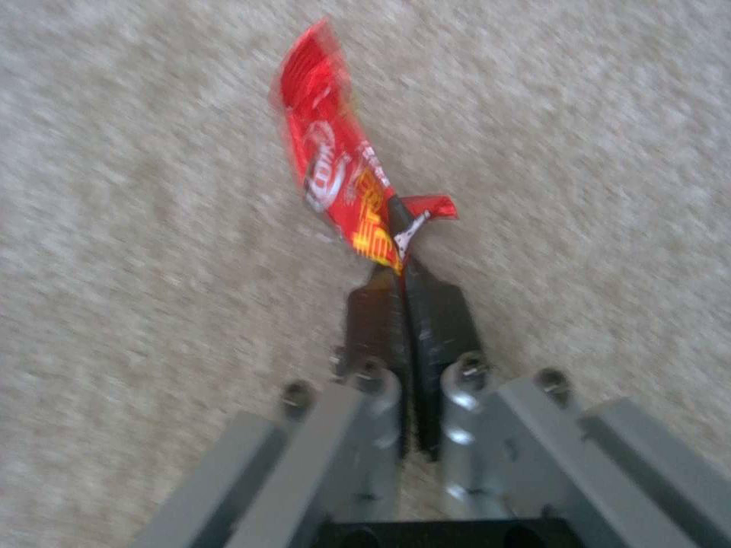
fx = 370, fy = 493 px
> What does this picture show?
A robotic gripper with dark fingertips is pinching a crumpled, shiny wrapper above a beige carpet.
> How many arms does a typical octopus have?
A typical octopus has eight arms.
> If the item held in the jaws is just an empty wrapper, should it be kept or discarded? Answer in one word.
Discarded
> What distance is the small red wrapper @ (339, 183) from the camera at? In centimeters, please. Roughly is fine. Use a full sentence.
The camera sees the small red wrapper @ (339, 183) at a depth of 12 centimeters.
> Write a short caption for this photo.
A gripper picks up a bit of litter from the carpet.
